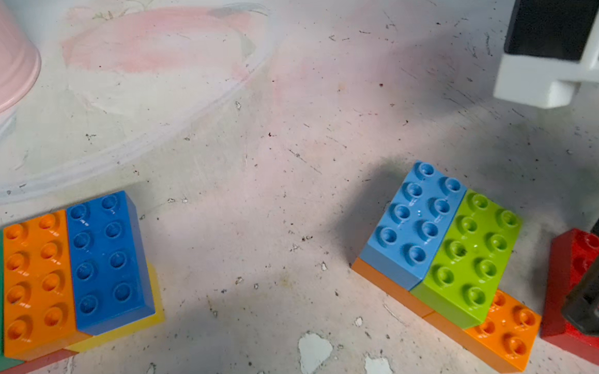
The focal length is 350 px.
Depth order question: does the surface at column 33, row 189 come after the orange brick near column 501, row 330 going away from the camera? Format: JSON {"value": true}
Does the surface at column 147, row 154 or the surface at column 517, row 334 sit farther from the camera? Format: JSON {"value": "surface at column 147, row 154"}
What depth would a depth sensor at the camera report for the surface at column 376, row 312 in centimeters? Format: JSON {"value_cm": 20.7}
